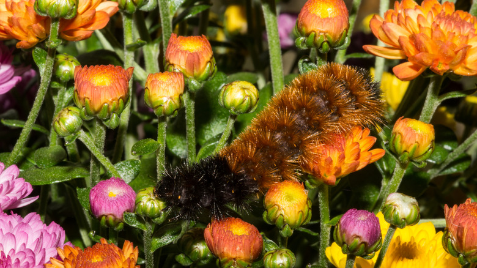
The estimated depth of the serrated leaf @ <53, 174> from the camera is 17.8 centimeters.
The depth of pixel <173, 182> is 16.0 centimeters.
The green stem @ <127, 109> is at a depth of 19.0 centimeters.
